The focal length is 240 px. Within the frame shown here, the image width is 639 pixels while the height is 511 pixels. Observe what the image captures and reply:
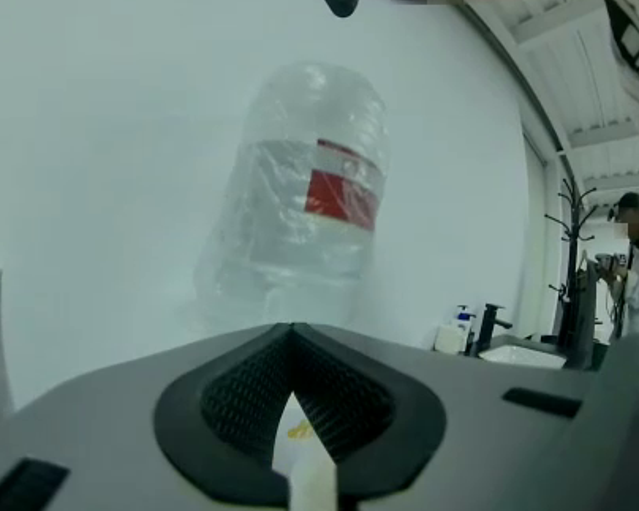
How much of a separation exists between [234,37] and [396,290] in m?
0.83

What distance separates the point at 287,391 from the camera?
10.8 centimetres

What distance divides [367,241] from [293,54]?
21.76 inches

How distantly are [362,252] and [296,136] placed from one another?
0.18 m

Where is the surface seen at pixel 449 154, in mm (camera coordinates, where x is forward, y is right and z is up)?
(797, 499, 361)

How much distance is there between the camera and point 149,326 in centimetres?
42.0

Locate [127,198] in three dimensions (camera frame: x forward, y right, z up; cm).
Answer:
(38.1, -38.7, 10.3)

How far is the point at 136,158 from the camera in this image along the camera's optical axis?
1.241ft

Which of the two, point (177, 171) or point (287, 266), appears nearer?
point (287, 266)

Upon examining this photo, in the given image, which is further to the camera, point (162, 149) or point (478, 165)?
point (478, 165)

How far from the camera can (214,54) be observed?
1.344 ft

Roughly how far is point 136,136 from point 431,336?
1032mm

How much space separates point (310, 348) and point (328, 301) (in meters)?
0.22

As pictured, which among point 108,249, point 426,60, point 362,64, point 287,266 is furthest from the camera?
point 426,60

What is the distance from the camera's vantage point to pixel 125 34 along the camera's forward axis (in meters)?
0.30

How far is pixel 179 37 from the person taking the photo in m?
0.36

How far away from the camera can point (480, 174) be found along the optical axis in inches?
35.96

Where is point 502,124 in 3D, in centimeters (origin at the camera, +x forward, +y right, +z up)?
(104.8, 104.3, 67.6)

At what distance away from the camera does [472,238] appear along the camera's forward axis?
2.947 feet

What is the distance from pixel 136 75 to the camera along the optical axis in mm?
339

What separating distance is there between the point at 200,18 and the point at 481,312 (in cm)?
147.4

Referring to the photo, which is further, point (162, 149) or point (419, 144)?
point (419, 144)

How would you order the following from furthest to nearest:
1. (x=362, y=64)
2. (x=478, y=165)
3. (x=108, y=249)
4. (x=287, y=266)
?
1. (x=478, y=165)
2. (x=362, y=64)
3. (x=108, y=249)
4. (x=287, y=266)
